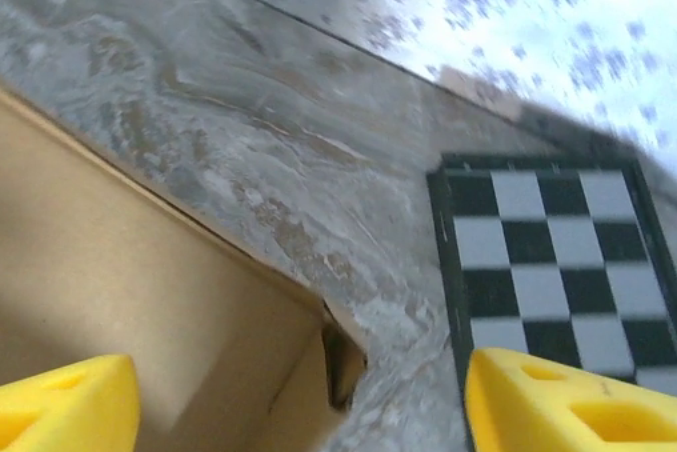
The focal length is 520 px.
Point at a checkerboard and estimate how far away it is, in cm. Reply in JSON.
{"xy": [557, 271], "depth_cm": 40.3}
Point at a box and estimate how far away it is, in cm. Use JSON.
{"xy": [27, 258], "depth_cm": 21.0}
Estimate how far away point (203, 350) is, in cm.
21.4
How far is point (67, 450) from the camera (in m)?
0.068
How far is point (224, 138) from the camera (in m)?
0.466
